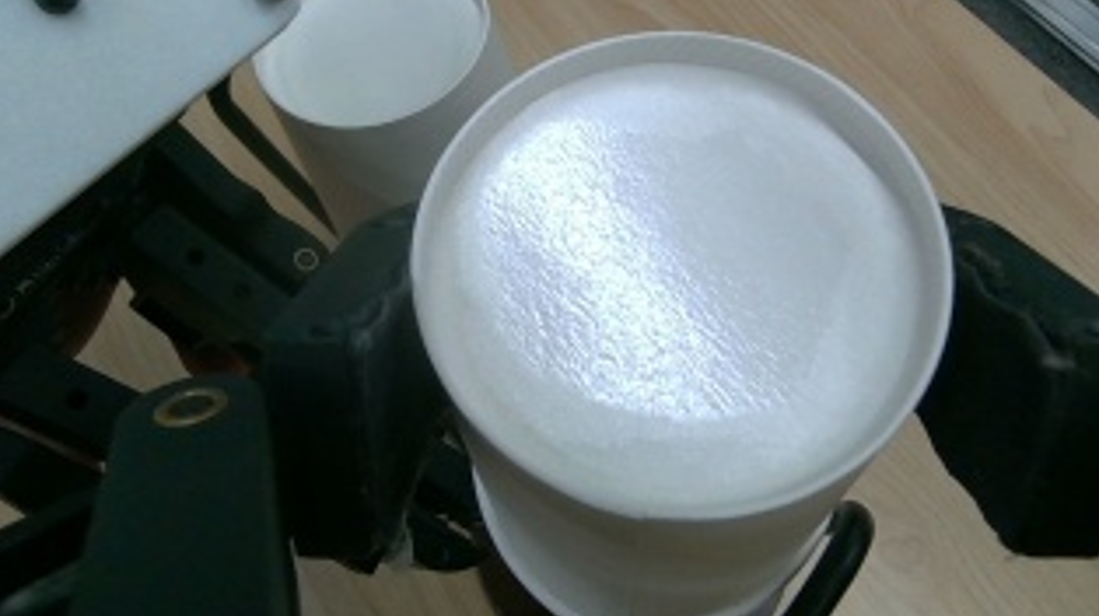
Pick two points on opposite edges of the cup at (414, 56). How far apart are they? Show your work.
True span ≈ 5.2 cm
Opposite edges: (281, 123), (491, 18)
Span in pixels = √((491 − 281)² + (123 − 18)²) = 235 px
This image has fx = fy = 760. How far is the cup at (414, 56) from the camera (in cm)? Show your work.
Depth = focal length × true span / span in pixels = 760 × 5.2 / 235 = 16.8 cm
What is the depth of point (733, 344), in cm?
7.6
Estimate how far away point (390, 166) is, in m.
0.170
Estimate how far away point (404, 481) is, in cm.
7.7
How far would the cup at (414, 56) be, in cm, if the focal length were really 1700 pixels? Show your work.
Depth = focal length × true span / span in pixels = 1700 × 5.2 / 235 = 37.6 cm
